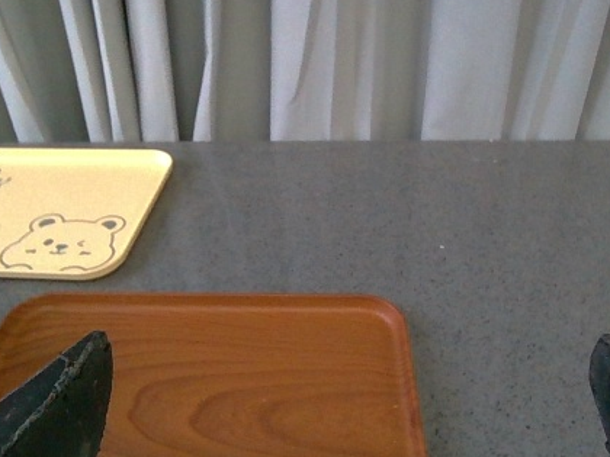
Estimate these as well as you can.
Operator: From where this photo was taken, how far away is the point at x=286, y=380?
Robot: About 396 mm.
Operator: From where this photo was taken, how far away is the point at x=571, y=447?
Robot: About 356 mm.
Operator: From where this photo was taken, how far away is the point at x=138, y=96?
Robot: About 685 mm.
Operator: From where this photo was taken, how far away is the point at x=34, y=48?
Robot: About 669 mm.
